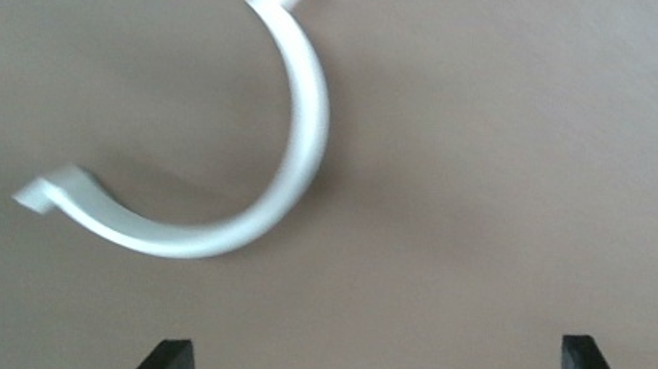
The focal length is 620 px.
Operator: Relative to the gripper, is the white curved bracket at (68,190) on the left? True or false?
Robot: True.
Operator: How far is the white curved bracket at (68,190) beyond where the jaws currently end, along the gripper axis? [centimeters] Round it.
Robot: 18
